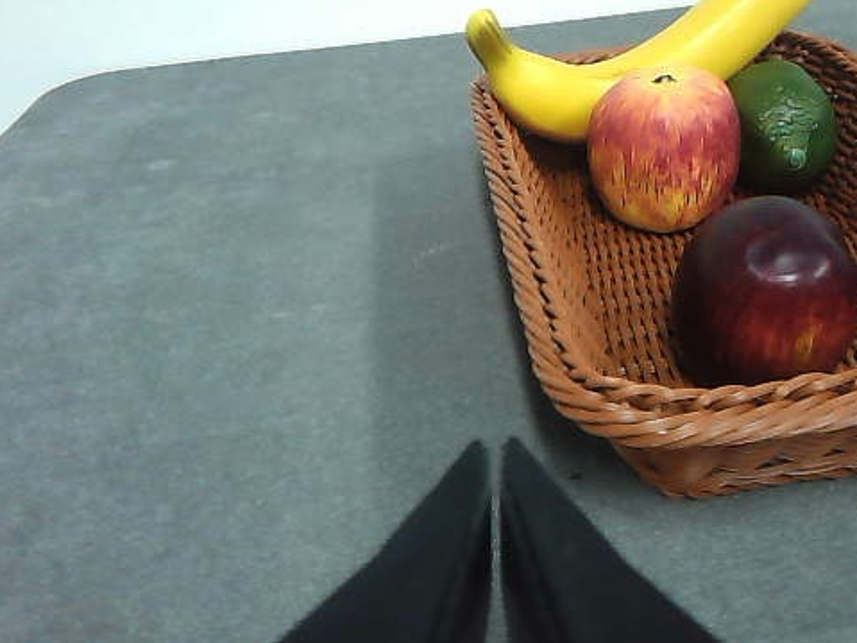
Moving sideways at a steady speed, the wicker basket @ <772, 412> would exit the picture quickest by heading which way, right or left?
right
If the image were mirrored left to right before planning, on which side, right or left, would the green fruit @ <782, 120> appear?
left
